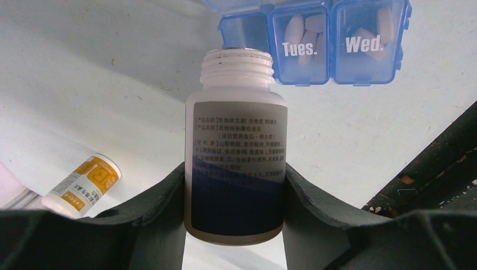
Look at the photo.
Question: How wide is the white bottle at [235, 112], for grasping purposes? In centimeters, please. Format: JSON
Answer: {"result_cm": 4.5}

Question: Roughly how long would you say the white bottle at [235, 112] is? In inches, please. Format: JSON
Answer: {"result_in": 3.2}

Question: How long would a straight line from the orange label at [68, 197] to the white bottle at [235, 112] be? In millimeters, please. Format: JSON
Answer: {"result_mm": 289}

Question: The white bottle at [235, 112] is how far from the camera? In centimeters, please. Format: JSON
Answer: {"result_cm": 9.9}

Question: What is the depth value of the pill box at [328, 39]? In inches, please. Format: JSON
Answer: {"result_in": 4.4}

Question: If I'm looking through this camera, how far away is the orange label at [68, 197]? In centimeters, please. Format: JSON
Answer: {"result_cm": 28.6}

